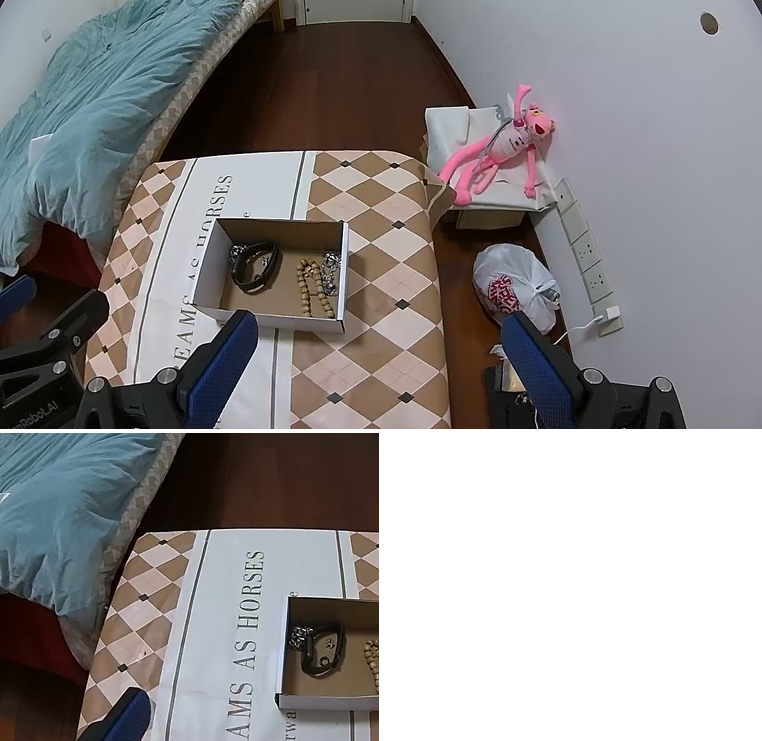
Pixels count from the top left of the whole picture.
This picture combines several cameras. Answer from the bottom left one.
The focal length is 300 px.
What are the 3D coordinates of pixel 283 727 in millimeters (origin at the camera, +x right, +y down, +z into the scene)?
(104, 166, 314)

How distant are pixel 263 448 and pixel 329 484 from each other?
1.615ft

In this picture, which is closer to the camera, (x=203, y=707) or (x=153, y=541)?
(x=203, y=707)

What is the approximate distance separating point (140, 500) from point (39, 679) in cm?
74.4

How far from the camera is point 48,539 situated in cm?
45.3

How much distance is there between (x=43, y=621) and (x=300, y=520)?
99.8 cm

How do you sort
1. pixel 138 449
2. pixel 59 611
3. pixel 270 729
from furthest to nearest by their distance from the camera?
pixel 138 449 > pixel 59 611 > pixel 270 729

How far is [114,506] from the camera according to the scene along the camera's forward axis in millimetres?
583

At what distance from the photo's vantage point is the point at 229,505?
1.272 m

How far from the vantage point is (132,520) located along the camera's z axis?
0.665 m

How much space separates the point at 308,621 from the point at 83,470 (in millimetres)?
489

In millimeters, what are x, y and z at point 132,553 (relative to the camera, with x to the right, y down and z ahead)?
(-108, -62, 554)

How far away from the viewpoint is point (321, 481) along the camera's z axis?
1.256 meters

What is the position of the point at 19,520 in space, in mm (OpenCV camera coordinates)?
(-302, -114, 451)

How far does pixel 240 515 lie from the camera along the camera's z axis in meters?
1.218

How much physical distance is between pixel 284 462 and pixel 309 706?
1396 mm

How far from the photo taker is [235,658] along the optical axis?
1.256ft

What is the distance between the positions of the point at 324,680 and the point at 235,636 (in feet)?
0.439

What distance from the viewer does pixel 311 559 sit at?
44.5cm

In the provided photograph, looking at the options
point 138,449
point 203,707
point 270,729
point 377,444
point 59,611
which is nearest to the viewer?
point 270,729

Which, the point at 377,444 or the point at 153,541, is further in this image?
the point at 377,444

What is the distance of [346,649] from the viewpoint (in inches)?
13.53

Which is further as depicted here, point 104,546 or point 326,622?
point 104,546
